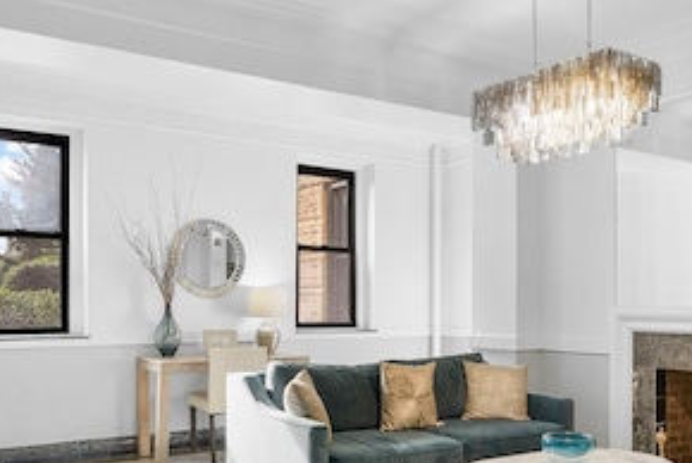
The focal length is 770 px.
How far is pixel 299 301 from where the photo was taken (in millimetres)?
6836

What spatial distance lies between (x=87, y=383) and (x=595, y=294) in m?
3.63

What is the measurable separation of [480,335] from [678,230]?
1.61 meters

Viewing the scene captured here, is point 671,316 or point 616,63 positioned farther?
point 671,316

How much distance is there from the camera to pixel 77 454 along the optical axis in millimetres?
5494

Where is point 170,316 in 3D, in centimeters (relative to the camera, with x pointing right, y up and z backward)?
(-131, -65, -582)

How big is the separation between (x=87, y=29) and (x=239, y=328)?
2925 mm

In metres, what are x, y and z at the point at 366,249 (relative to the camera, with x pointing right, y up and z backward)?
(0.19, -0.18, -7.08)

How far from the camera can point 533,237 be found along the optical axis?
17.7 ft

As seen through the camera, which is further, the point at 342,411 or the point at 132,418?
the point at 132,418

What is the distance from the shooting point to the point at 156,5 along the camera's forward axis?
4.12m

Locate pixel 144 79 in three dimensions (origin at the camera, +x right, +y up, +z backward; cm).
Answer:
(-112, 83, -451)

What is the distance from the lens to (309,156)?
681 cm

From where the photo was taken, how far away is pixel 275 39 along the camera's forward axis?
4448 mm

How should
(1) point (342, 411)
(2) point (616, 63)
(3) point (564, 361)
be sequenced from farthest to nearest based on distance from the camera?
(3) point (564, 361) > (1) point (342, 411) > (2) point (616, 63)

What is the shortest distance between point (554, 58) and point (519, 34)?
0.48 m

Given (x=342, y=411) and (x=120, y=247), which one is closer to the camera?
(x=342, y=411)

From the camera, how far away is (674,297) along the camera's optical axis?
443 cm

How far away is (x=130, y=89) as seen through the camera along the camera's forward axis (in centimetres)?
590

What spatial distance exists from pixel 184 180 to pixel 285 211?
0.90 metres

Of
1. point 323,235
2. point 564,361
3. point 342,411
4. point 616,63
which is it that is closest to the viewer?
point 616,63

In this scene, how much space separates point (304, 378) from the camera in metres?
3.91

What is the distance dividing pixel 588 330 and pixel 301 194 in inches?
117
